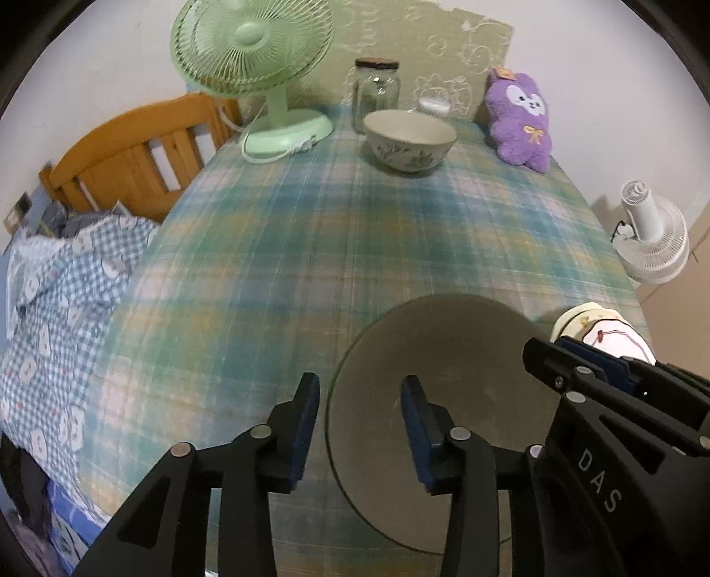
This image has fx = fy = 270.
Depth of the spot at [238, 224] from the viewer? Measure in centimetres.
28.3
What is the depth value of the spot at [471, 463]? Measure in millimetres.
63
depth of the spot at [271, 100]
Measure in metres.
0.336
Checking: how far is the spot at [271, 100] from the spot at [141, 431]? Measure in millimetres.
487
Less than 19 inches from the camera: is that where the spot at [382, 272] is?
Yes.
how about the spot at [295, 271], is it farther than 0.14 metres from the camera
Yes.
